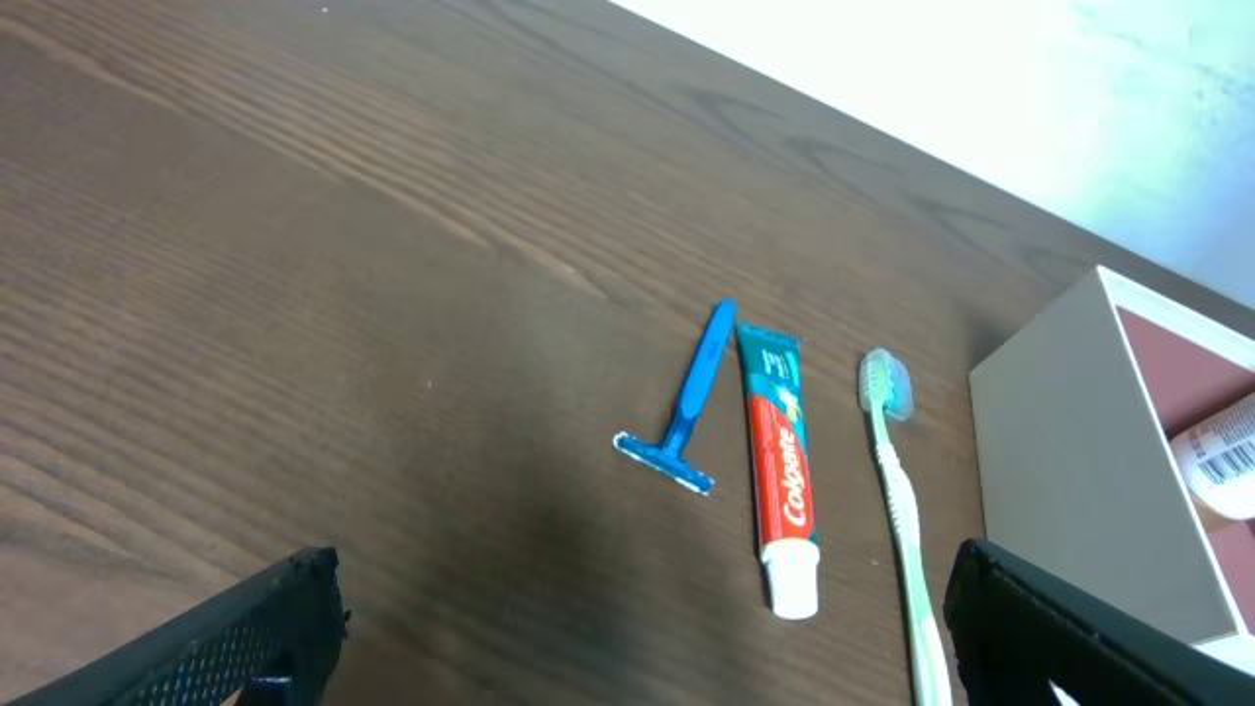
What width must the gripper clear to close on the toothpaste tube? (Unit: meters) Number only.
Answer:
0.021
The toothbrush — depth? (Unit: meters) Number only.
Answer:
0.324
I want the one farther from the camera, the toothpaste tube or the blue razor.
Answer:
toothpaste tube
